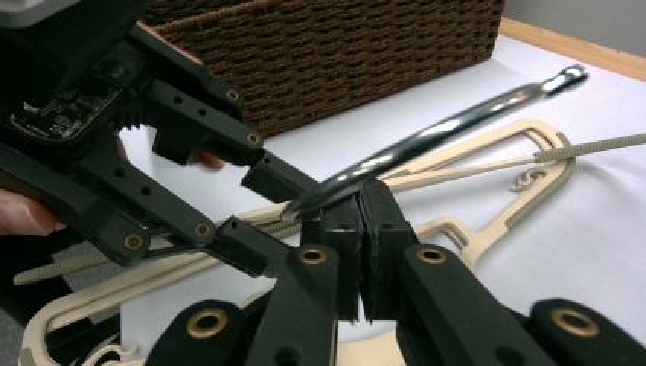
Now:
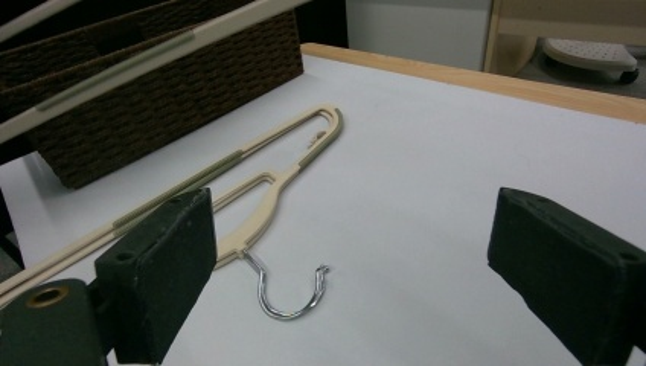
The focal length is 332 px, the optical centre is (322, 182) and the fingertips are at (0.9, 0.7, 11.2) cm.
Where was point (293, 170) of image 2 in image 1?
[497, 232]
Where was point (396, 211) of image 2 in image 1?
out of view
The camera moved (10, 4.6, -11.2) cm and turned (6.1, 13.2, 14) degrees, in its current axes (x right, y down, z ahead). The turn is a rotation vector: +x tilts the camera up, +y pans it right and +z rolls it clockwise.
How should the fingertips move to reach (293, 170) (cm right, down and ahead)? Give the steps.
In image 1: (497, 232)
Lens distortion: small
With the camera's turn undone = (497, 232) rotated by (-6.1, -13.2, -14) degrees = (421, 230)
Shift in x = 421 − 293 = 128 px
Pixels from centre = 421 − 322 = 99 px
Depth = (focal length × move right − pixels from centre × move ahead) ÷ shift = (332 × 10 − 99 × (-11.2)) ÷ 128 = (3320 − (-1108.8)) ÷ 128 = 4428.8 ÷ 128 = 34.6 cm
Right of the camera = (x − centre x) × depth ÷ focal length = (293 − 322) × 34.6 ÷ 332 = -3.0 cm
Down from the camera = (y − centre y) × depth ÷ focal length = (170 − 182) × 34.6 ÷ 332 = -1.3 cm
From the fingertips = (right, down, depth) − fingertips = (-3.0, -1.3, 34.6) − (0.9, 0.7, 11.2) = (-3.9, -2.0, 23.4) cm
Is that point where the fingertips would close? no
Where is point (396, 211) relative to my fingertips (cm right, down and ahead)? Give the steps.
In image 1: out of view, so can't triangulate
Depth by eye ≈ 28.6 cm
Right of the camera = (x − centre x) × depth ÷ focal length = (396 − 322) × 28.6 ÷ 332 = 6.4 cm
Down from the camera = (y − centre y) × depth ÷ focal length = (211 − 182) × 28.6 ÷ 332 = 2.5 cm
From the fingertips = (right, down, depth) − fingertips = (6.4, 2.5, 28.6) − (0.9, 0.7, 11.2) = (5.5, 1.8, 17.4) cm
Is that point where the fingertips would close? no
